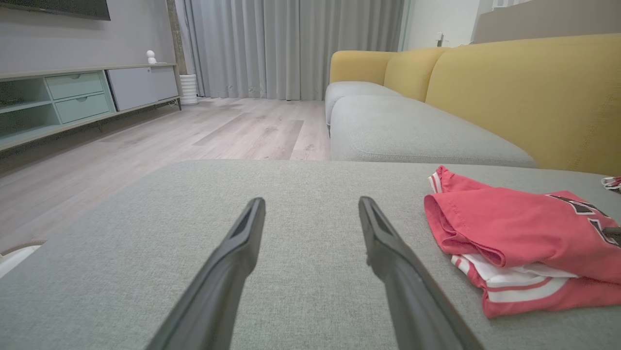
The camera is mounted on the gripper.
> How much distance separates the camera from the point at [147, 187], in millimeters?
379 mm
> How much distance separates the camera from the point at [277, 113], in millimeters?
2635 mm
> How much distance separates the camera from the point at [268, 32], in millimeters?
3233 mm
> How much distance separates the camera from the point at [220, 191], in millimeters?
354 mm
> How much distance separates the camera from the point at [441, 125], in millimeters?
791 mm
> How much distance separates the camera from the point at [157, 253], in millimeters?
243 mm
